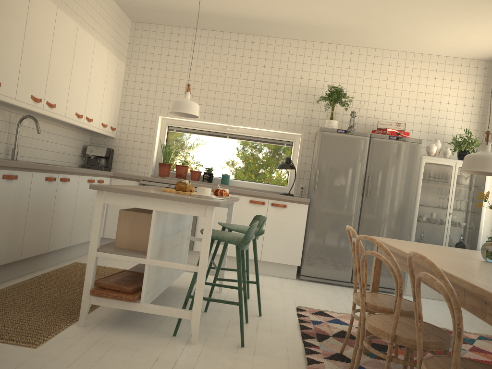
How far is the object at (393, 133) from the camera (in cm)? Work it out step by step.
Endpoints: (372, 130), (409, 135)
True size ≈ 43.9 cm
Apparent size = √((409 − 372)² + (135 − 130)²) = 37 px
Focal length ≈ 430 px
Distance = focal length × true size / apparent size = 430 × 43.9 / 37 = 510.2 cm
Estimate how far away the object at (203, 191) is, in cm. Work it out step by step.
Endpoints: (196, 190), (211, 192)
True size ≈ 10.0 cm
Apparent size = √((211 − 196)² + (192 − 190)²) = 15 px
Distance = focal length × true size / apparent size = 430 × 10.0 / 15 = 286.7 cm
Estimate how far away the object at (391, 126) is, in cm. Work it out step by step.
Endpoints: (377, 124), (405, 126)
True size ≈ 33.4 cm
Apparent size = √((405 − 377)² + (126 − 124)²) = 28 px
Distance = focal length × true size / apparent size = 430 × 33.4 / 28 = 512.9 cm
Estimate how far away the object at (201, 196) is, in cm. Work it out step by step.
Endpoints: (190, 194), (215, 197)
True size ≈ 16.4 cm
Apparent size = √((215 − 190)² + (197 − 194)²) = 25 px
Distance = focal length × true size / apparent size = 430 × 16.4 / 25 = 282.1 cm
